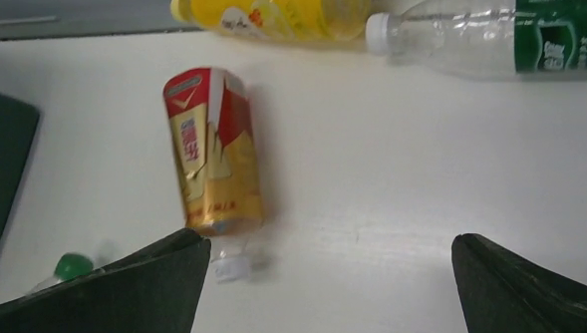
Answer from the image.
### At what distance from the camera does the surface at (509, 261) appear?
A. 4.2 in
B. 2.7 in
A.

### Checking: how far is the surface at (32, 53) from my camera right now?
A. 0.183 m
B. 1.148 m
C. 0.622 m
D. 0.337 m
C.

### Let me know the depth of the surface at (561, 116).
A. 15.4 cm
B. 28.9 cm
B.

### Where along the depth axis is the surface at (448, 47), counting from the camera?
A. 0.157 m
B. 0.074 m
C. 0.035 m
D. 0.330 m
D.

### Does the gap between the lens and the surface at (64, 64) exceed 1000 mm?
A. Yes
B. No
B.

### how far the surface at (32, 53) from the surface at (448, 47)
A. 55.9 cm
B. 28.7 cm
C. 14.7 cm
A.

